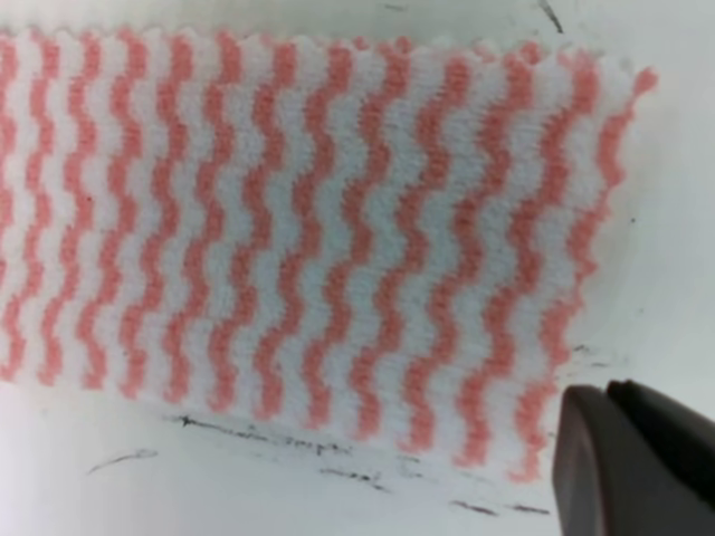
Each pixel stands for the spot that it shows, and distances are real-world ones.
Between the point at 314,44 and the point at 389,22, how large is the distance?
0.067ft

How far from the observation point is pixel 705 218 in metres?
0.162

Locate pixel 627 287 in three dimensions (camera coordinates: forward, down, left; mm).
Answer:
(167, 0, -69)

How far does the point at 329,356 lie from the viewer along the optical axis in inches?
7.25

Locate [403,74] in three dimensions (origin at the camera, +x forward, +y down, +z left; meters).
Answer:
(0.176, -0.055, -0.015)

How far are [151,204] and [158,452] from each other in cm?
7.6

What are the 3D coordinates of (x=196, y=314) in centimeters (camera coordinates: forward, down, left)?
(19.4, 0.8, 4.2)

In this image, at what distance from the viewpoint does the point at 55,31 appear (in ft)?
0.664

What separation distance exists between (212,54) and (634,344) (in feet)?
0.442

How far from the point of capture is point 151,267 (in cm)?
19.8

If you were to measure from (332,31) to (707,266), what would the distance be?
11.1 centimetres

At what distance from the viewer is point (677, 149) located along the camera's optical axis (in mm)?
162

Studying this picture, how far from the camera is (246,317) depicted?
0.190 metres

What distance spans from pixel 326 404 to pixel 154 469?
65 millimetres

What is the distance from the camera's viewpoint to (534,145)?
0.550 feet

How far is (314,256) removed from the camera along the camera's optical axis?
185 mm

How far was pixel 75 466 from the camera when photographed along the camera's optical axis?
219 mm

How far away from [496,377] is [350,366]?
38mm
